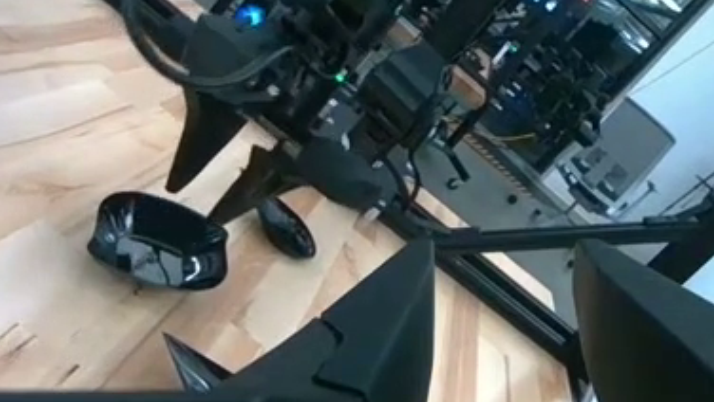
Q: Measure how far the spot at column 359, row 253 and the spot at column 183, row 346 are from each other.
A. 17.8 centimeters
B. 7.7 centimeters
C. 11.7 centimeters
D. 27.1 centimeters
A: D. 27.1 centimeters
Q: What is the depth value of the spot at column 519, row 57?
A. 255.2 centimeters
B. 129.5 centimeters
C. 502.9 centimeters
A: A. 255.2 centimeters
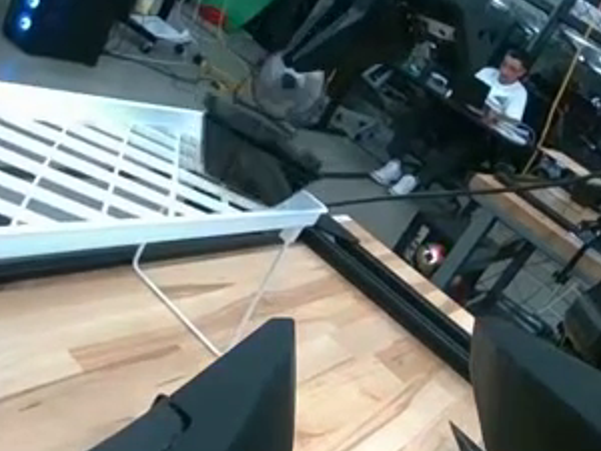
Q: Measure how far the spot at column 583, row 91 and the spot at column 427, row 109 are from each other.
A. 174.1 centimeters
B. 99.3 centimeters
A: B. 99.3 centimeters
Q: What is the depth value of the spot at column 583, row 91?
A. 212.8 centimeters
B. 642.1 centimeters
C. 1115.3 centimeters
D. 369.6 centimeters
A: D. 369.6 centimeters
